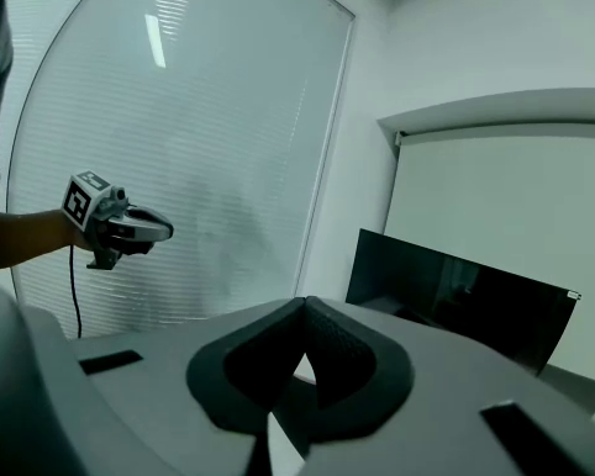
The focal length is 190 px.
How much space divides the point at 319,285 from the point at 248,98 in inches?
32.27

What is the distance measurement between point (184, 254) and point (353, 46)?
3.910 ft

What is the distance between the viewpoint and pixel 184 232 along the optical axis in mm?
554

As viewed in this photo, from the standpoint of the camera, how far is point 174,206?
52.0cm

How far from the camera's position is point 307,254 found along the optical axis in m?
0.792

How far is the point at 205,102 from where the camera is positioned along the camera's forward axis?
0.468m

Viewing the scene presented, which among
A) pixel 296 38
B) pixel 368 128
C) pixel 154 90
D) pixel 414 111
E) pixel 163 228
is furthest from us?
pixel 368 128

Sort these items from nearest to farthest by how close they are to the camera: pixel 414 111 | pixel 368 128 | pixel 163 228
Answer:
pixel 163 228 < pixel 414 111 < pixel 368 128

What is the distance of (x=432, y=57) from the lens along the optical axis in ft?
1.582

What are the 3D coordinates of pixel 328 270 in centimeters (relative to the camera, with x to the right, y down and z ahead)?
(14.6, 15.5, 87.2)

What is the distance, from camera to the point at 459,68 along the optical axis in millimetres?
395

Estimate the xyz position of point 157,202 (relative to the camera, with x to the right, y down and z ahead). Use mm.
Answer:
(-427, -94, 492)

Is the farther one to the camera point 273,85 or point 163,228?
point 273,85

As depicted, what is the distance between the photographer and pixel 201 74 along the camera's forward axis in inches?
16.92

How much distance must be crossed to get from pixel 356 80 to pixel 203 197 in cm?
85.8

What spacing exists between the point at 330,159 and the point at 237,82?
0.462 metres

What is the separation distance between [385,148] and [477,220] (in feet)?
1.922

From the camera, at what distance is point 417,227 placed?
0.746 metres

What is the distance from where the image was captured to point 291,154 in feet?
2.158

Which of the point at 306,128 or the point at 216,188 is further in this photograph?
the point at 306,128

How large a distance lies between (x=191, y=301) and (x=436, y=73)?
1.342m

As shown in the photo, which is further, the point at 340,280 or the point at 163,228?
the point at 340,280

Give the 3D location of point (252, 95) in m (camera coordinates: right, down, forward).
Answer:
(-0.164, -0.485, 0.526)
